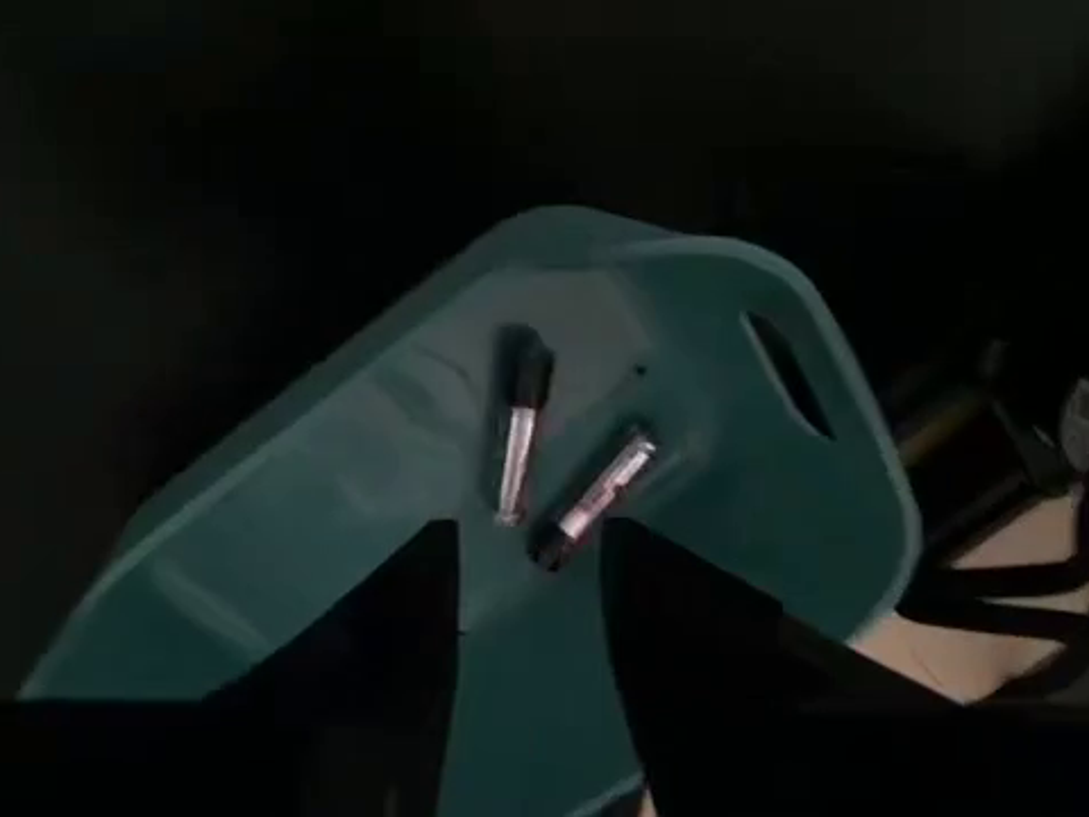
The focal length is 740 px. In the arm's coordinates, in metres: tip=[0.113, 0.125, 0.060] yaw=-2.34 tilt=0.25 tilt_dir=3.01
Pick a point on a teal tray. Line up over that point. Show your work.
Teal tray: at (645, 498)
Spot straight below the gripper: (475, 362)
Error right in the image ≈ 0.039 m
Error up in the image ≈ -0.036 m
Image right, in the arm's axes = (cos(yaw), sin(yaw)) = (cos(-2.34), sin(-2.34)) = (-0.696, -0.718)
Image up, in the arm's axes = (-sin(yaw), cos(yaw)) = (0.718, -0.696)
Move = error right * image right + error up * image up = 0.039 * (-0.696, -0.718) + (-0.036) * (0.718, -0.696) = (-0.053, -0.003) m
New position = tip + move = (0.113, 0.125) + (-0.053, -0.003) = (0.060, 0.122) m
Length of the move = sqrt((-0.053)^2 + (-0.003)^2) = 0.053 m
Lined up before the move (within 0.02 m)? 0.053 >= 0.02, so no
